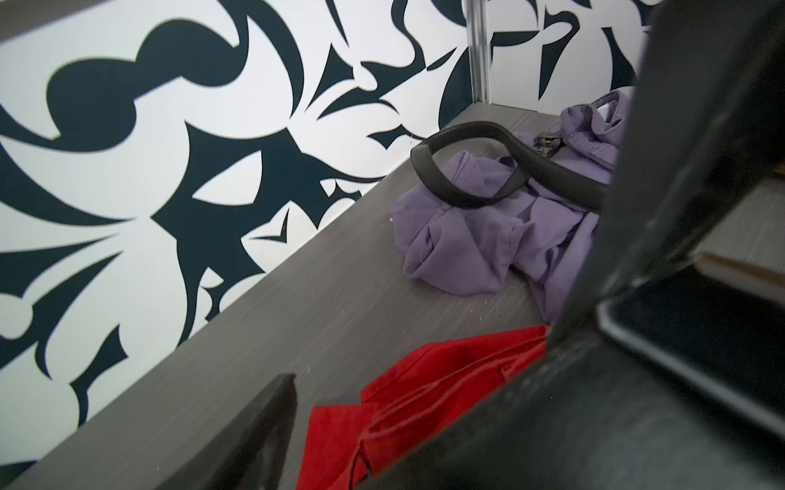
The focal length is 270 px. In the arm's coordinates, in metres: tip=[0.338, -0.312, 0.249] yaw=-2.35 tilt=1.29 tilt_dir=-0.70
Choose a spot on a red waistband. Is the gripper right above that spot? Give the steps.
Red waistband: pixel (404, 407)
Spot straight below the gripper: (468, 486)
Offset right in the image: about 0.006 m, ignoring height (the point only appears left of the landing spot because of the viewpoint)
Offset up in the image: about -0.009 m, ignoring height (the point only appears above the landing spot because of the viewpoint)
Image right, in the arm's axes = (cos(yaw), sin(yaw)) = (cos(-2.35), sin(-2.35)) = (-0.703, -0.711)
Image up, in the arm's axes = (-sin(yaw), cos(yaw)) = (0.711, -0.703)
Move = offset right * image right + offset up * image up = 0.006 * (-0.703, -0.711) + (-0.009) * (0.711, -0.703) = (-0.011, 0.002) m
New position = tip + move = (0.338, -0.312) + (-0.011, 0.002) = (0.327, -0.310) m
Length of the move = sqrt((-0.011)^2 + 0.002^2) = 0.011 m
Lined up (within 0.02 m)? 0.011 < 0.02, so yes
